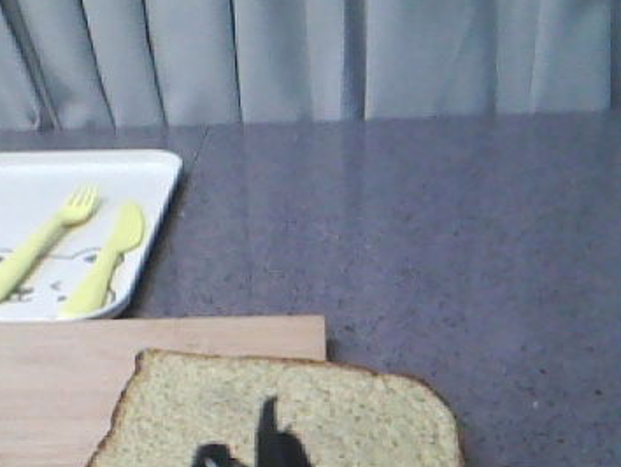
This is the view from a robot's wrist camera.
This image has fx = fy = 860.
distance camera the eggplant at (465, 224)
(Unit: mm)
Not in view

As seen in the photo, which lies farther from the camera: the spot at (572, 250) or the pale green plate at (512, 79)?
Not visible

Taking depth into account, what's the distance between the spot at (0, 285) and the spot at (288, 7) (mm)?
367 mm

Estimate how far from the lens the bread at (356, 455) is. (Unit: mm)
330 mm

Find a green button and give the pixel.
Not found

